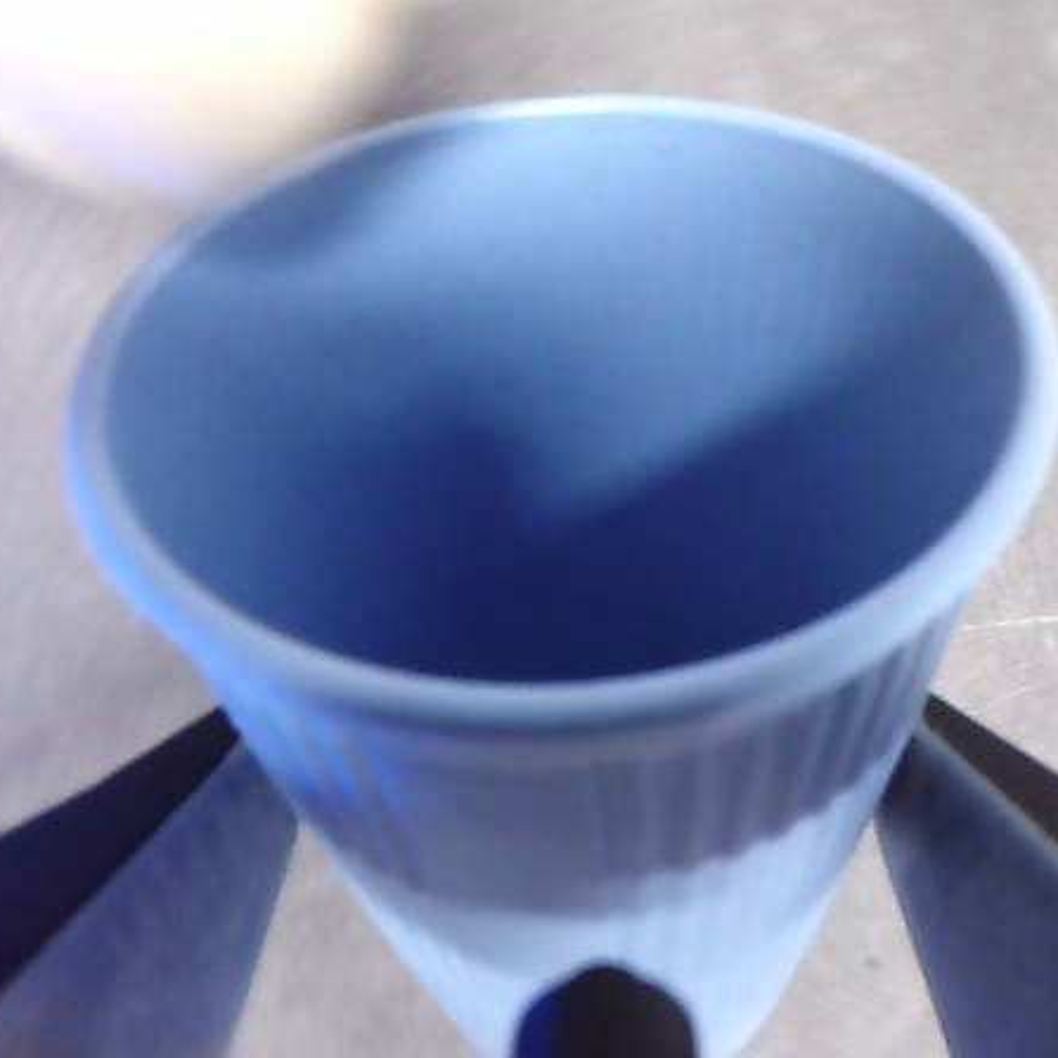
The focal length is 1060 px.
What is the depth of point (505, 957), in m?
0.091
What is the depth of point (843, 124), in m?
0.296
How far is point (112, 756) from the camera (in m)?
0.200
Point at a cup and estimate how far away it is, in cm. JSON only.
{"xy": [562, 460], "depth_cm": 13.6}
